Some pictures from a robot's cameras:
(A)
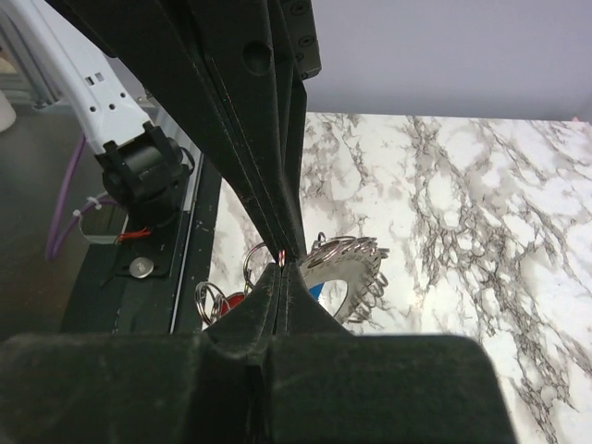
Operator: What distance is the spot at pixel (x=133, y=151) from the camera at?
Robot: Estimated at 396 millimetres.
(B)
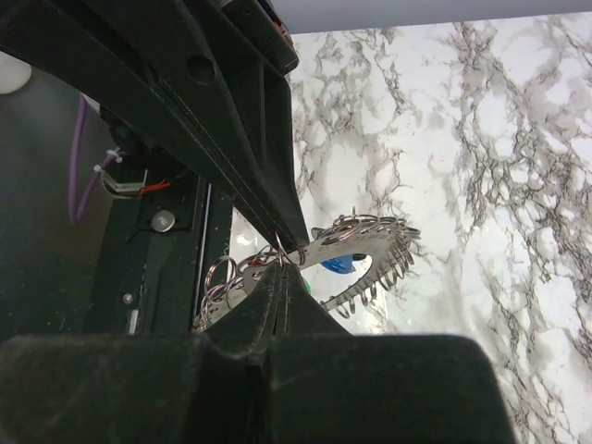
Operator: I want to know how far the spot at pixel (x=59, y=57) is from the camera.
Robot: Looks like 103 millimetres.
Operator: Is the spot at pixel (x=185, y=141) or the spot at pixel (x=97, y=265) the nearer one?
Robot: Closer: the spot at pixel (x=185, y=141)
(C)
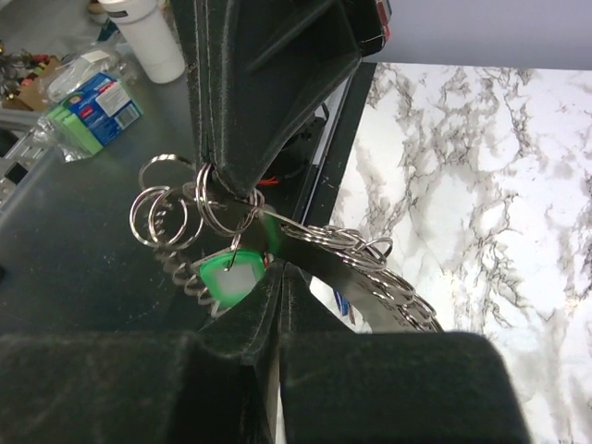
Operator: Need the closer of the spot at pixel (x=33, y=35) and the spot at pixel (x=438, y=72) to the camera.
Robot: Closer: the spot at pixel (x=438, y=72)
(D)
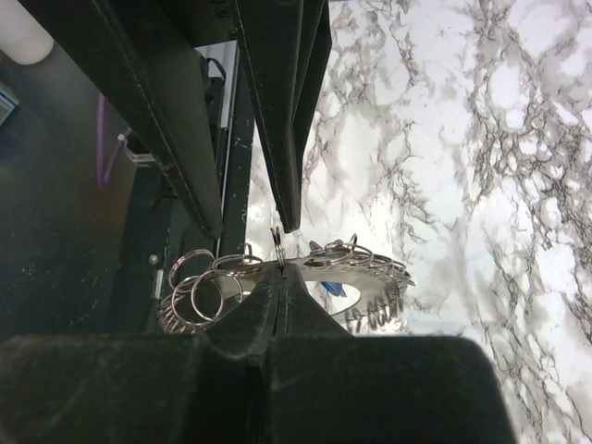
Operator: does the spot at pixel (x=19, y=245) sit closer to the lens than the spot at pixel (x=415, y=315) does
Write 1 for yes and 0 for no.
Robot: 0
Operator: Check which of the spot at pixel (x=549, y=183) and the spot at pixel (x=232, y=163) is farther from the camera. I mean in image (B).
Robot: The spot at pixel (x=549, y=183) is the more distant one.
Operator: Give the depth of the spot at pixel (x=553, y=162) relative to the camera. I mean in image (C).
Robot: I'd estimate 461 millimetres.
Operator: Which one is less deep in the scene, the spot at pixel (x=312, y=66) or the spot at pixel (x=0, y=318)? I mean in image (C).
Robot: It looks like the spot at pixel (x=312, y=66) is nearer.
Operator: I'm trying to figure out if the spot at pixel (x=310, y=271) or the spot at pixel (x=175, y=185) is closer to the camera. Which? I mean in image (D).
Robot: The spot at pixel (x=175, y=185) is nearer the lens.
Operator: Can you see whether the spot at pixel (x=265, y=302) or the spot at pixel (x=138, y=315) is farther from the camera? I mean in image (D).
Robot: It would be the spot at pixel (x=138, y=315).
